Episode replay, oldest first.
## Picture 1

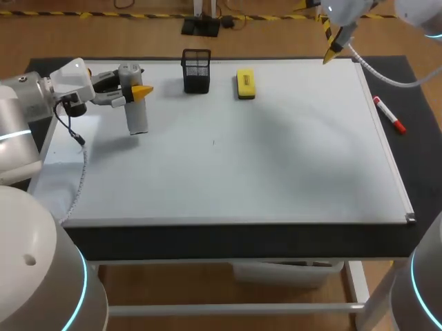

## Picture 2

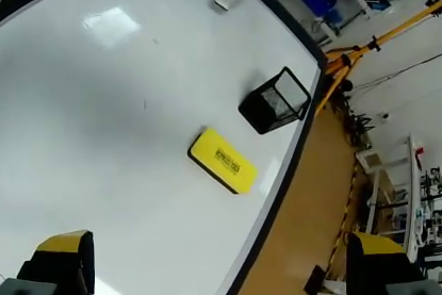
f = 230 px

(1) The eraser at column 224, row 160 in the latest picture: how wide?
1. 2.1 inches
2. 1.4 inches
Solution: 1
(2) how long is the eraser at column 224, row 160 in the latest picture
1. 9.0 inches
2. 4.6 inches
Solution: 2
